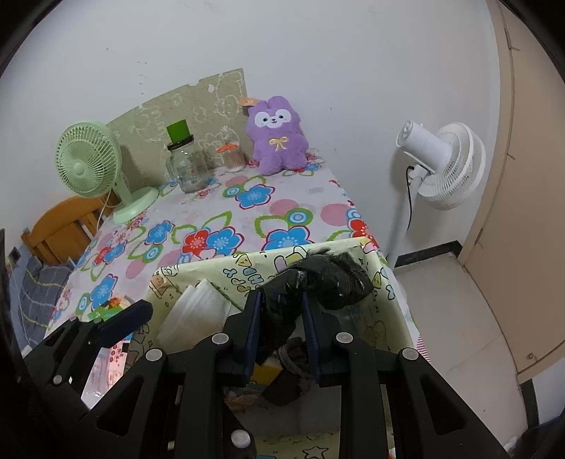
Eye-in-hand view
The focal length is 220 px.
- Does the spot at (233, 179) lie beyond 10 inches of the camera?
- Yes.
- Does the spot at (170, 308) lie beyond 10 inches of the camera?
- No.
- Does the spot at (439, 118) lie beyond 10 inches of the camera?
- Yes.
